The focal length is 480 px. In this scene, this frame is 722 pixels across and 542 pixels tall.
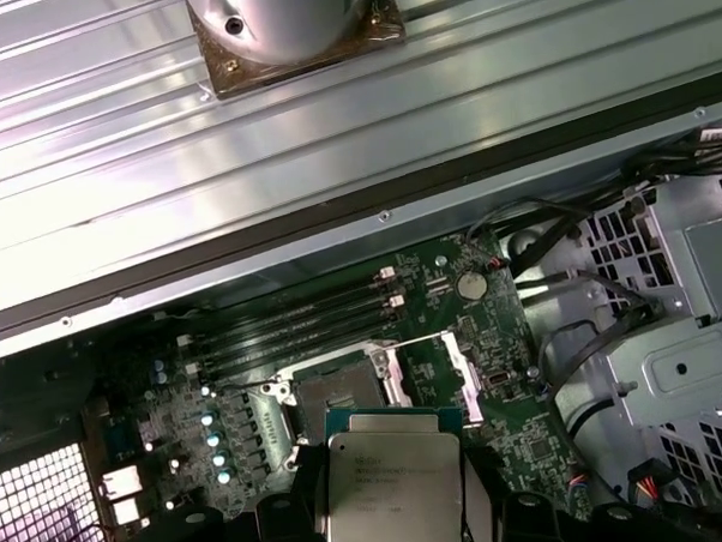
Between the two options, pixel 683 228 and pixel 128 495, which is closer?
pixel 683 228

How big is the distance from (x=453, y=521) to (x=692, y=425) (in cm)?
22.4

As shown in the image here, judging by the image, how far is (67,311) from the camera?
0.636 feet

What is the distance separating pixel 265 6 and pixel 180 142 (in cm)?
12.6

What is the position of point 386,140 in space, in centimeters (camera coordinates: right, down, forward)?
(2.1, -10.3, 37.6)

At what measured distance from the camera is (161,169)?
38.2cm

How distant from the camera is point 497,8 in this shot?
38.5 centimetres

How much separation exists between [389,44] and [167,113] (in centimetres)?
18.7

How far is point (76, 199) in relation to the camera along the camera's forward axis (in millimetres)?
382

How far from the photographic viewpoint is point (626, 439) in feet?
1.100

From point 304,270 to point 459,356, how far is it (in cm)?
12.5

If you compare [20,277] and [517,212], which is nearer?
[517,212]

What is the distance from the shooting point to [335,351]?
0.335 metres

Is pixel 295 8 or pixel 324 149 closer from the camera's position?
pixel 295 8

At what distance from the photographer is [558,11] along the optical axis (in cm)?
38.2

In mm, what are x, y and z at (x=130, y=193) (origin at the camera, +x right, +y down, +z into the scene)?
(-185, -62, 381)

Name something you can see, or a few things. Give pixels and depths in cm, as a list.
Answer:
- cpu (390,477): 14.6 cm

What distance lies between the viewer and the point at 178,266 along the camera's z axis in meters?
0.193
